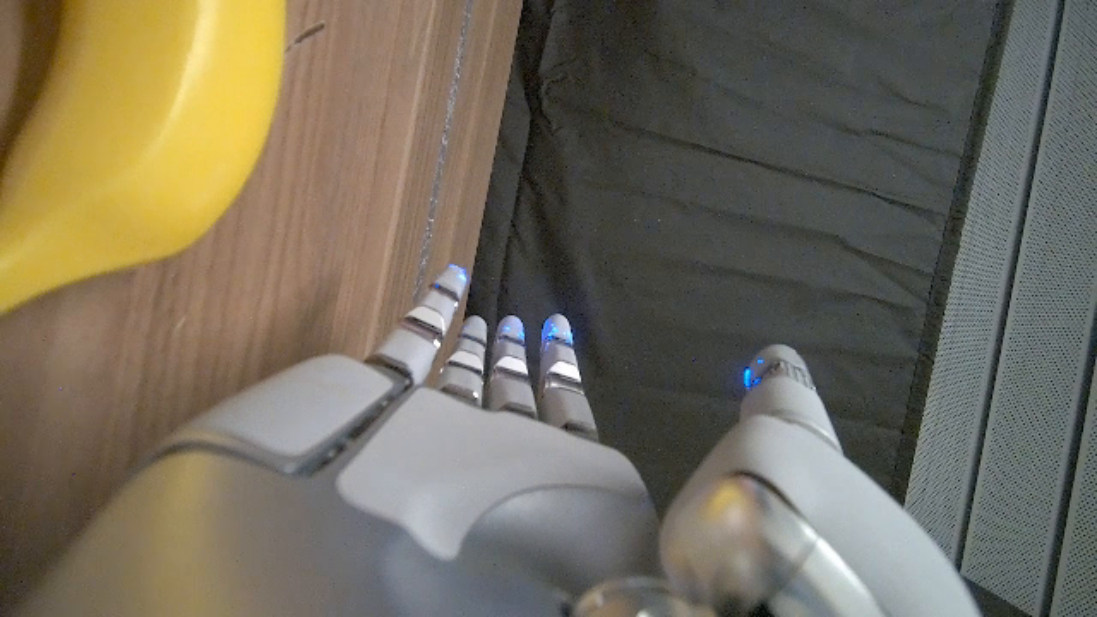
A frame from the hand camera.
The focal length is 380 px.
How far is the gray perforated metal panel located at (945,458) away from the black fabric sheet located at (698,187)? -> 119.4 centimeters
